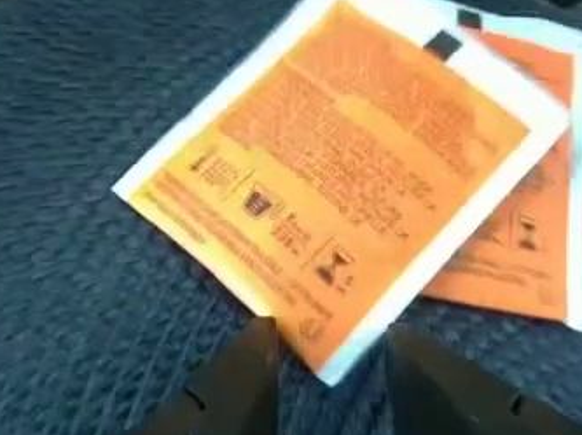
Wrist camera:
### if the hand moves 60 millimeters straight ahead, does it still fall short of the orange-and-white paper tea sachet at (355, 147)
no

### Need to align with the orange-and-white paper tea sachet at (355, 147): what's my horizontal and vertical correction? A rough figure will do.
right 4 millimeters, then up 34 millimeters

